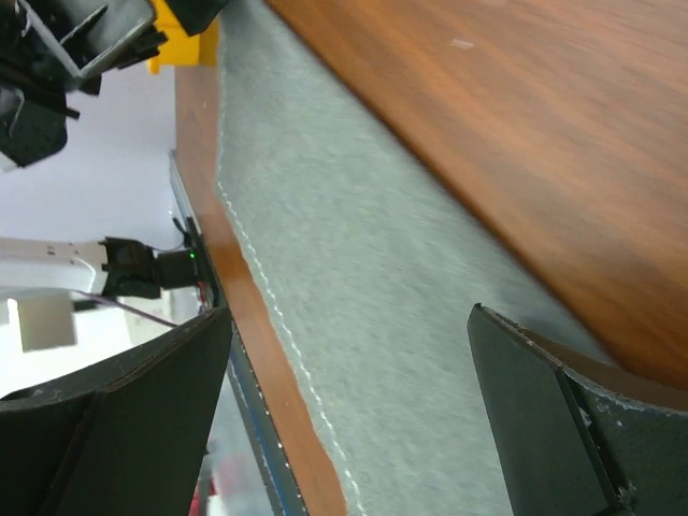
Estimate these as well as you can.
> I need the actual distance from point (411,165) to point (77,62), not the on-screen one. I need it in cm. No need to be exact.
The estimated distance from point (77,62) to point (411,165) is 27 centimeters.
> For my depth test, please say which of point (77,62) and point (489,198) is the farther object.
Comparing point (77,62) with point (489,198), the object at greater depth is point (77,62).
> I want to know how far point (490,205) is from the camera. I need it in cm. No need to be exact.
Point (490,205) lies at roughly 17 centimeters from the camera.
> How far back from the lens is point (411,165)? I need it in cm. No need to be exact.
Point (411,165) is at a depth of 21 centimeters.
> Report the depth value at point (233,123). I need it in cm. No need to be exact.
Point (233,123) has a depth from the camera of 45 centimeters.
